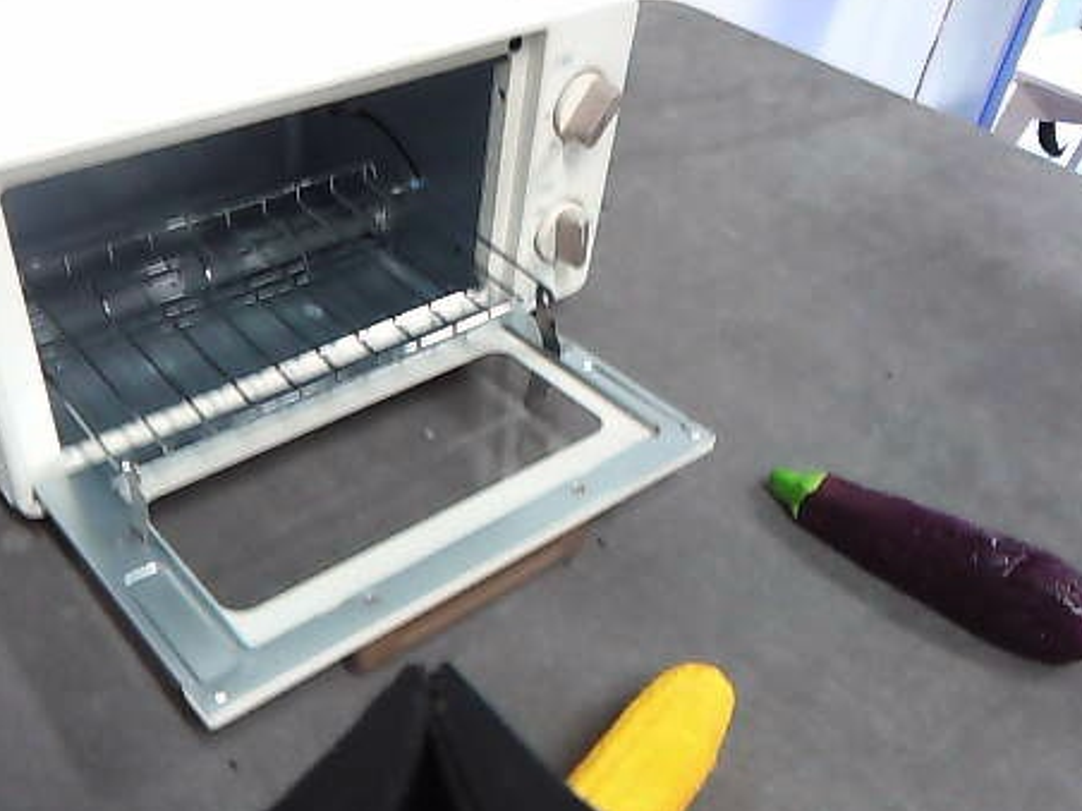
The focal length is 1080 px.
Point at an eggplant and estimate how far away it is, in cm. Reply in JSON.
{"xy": [956, 568], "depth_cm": 51.1}
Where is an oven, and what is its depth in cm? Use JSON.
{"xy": [192, 29], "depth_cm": 47.9}
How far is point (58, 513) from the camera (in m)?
0.483
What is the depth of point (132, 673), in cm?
48.0
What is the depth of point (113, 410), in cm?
56.5
